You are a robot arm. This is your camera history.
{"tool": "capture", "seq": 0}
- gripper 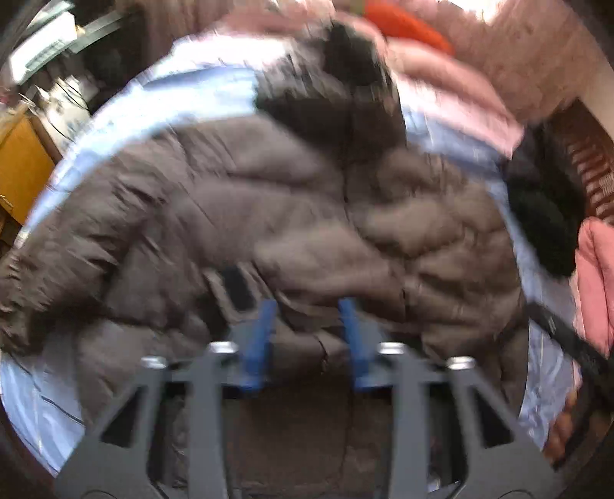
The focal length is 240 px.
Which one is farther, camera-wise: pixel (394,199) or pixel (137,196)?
Pixel (394,199)
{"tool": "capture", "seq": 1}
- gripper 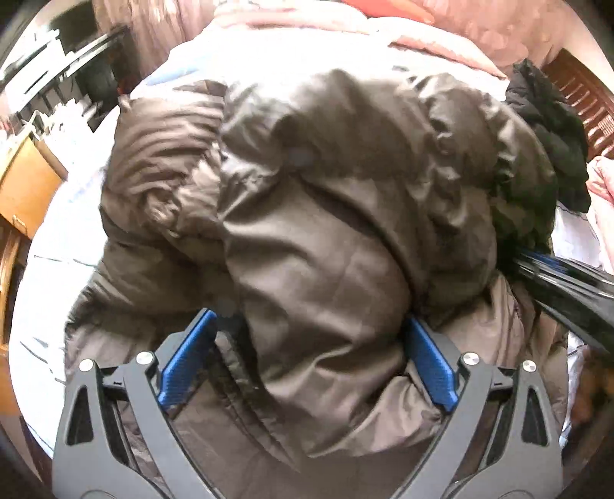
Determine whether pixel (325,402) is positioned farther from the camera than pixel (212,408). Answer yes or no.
No
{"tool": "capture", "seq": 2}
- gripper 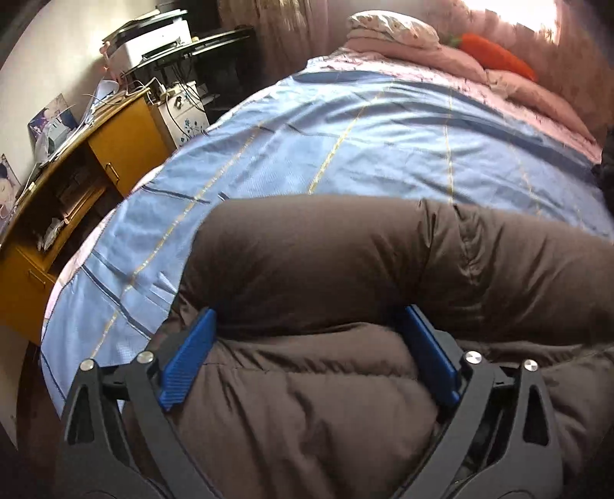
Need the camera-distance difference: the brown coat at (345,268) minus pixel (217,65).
-107.1 cm
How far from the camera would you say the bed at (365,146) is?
29.0 cm
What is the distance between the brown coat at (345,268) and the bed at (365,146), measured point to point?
24.7 cm
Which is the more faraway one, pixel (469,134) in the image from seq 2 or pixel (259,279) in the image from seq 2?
Pixel (469,134) in the image from seq 2
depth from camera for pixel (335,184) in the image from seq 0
26.6 cm
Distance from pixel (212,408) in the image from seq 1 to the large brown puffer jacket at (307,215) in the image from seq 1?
14.8 cm
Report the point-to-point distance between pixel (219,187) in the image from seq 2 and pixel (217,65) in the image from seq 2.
153.1 cm
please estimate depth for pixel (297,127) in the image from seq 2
33.0 cm
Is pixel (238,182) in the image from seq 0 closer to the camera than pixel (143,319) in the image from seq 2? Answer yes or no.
No
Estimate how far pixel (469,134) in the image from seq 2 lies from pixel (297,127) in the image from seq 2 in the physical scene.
30.6 cm
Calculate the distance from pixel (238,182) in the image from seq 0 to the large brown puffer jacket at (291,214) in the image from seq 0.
6.6 cm
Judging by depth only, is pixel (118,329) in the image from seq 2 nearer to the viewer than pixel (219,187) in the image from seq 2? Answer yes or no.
Yes
